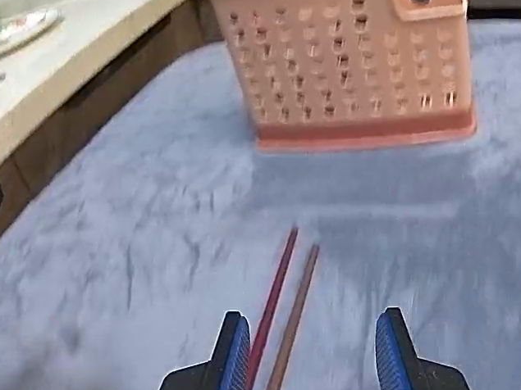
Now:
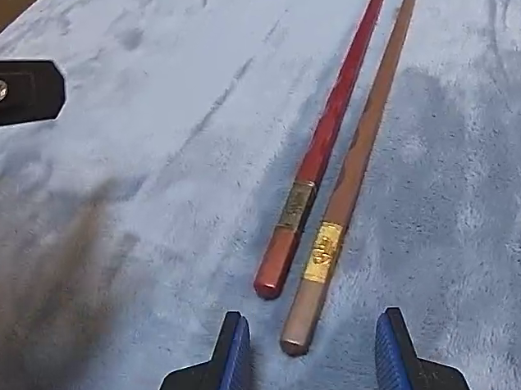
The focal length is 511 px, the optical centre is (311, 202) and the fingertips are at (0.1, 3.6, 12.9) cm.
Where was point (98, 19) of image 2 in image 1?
[45, 301]
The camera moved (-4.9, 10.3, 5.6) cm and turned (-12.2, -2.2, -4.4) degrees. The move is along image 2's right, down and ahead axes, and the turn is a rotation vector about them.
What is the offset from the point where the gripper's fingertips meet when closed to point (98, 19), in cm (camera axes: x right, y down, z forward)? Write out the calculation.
Same point in image 1: (45, 301)
Lens distortion: too large to triangulate
Depth ≈ 29.0 cm
Right of the camera ≈ -13.5 cm
Down from the camera ≈ -11.7 cm
From the fingertips = (right, down, depth) - fingertips = (-13.5, -11.7, 29.0) - (0.1, 3.6, 12.9) = (-13.6, -15.3, 16.1) cm
Is that point where the fingertips would close? no
